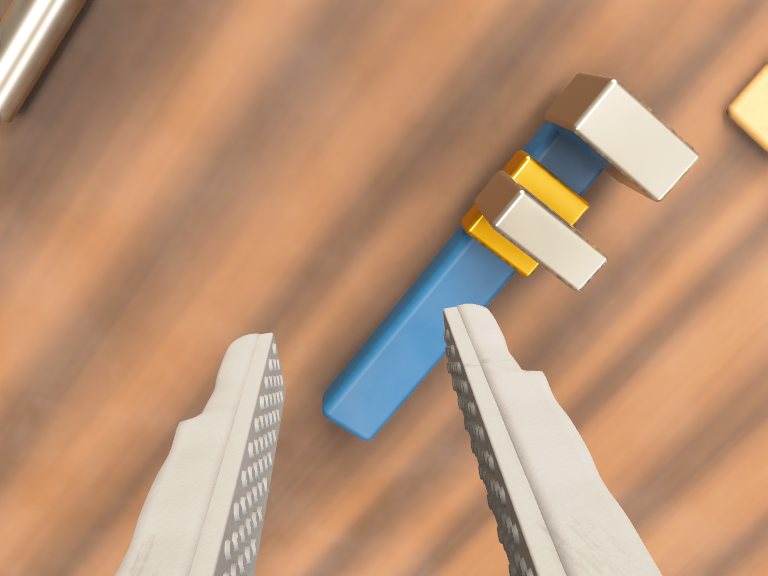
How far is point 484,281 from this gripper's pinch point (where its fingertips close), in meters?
0.107

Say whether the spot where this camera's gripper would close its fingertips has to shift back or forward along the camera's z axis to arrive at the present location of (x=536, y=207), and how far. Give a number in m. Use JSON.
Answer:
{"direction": "forward", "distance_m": 0.051}

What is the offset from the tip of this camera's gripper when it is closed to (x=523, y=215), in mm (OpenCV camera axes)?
(50, -39, 52)

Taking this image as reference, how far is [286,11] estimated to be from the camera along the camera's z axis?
0.794 ft

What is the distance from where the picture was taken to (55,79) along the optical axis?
246 mm

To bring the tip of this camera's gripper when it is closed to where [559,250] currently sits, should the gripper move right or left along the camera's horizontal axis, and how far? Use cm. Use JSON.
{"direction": "right", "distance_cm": 6.3}

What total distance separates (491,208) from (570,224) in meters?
0.034

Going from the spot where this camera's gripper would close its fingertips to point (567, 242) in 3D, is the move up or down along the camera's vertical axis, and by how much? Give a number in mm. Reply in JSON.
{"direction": "up", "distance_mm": 30}

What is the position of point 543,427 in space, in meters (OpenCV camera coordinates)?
(0.026, 0.022, 0.110)

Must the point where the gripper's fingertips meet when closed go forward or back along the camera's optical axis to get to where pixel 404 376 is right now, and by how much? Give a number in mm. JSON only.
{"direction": "forward", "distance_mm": 108}

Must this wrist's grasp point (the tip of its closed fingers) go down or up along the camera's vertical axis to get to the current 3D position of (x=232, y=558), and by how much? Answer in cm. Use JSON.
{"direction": "down", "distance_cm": 2.3}

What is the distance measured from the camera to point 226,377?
144mm

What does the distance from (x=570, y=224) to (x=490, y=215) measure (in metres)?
0.036

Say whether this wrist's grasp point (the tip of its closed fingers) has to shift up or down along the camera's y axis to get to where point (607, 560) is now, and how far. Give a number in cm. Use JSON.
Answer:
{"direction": "down", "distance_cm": 1.7}

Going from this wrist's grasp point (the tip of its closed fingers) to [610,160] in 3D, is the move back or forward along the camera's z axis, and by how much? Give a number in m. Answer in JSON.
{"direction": "forward", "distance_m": 0.048}

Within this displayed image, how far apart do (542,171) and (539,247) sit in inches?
1.43

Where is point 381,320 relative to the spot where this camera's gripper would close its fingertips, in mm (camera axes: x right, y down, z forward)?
(4, -2, 119)

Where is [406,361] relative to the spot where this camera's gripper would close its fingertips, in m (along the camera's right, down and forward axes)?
(0.014, 0.014, 0.106)

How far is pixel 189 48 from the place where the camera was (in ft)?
0.802

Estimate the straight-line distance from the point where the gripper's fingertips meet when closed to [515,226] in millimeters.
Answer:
79
